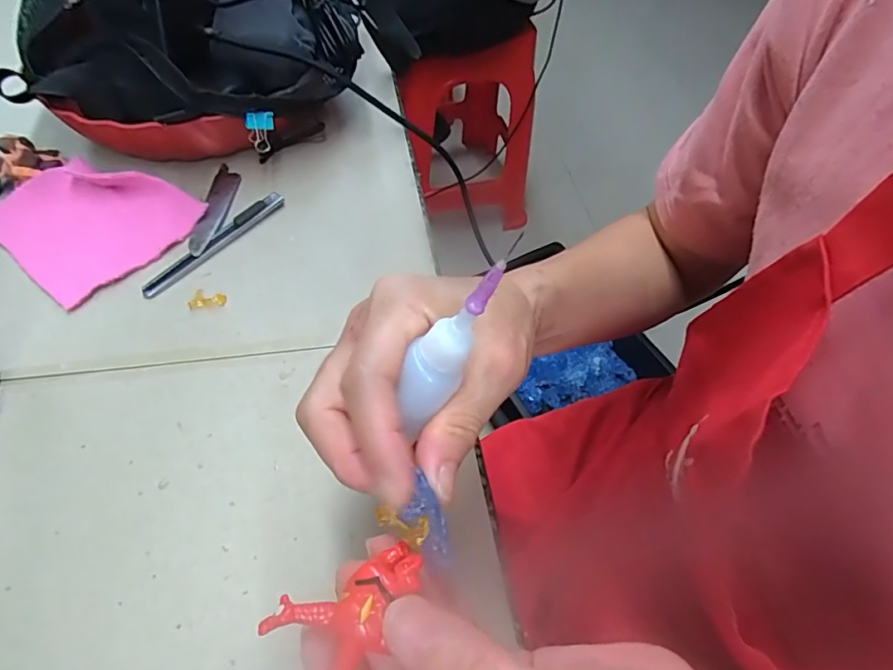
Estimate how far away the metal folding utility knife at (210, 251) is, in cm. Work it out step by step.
Edges: (142, 294), (280, 196)
Real size across the line of sight ≈ 12.4 cm
Size in the image = √((280 − 142)² + (294 − 196)²) = 169 px
Focal length ≈ 510 px
Distance from the camera = focal length × real size ÷ size in the image = 510 × 12.4 ÷ 169 = 37.4 cm
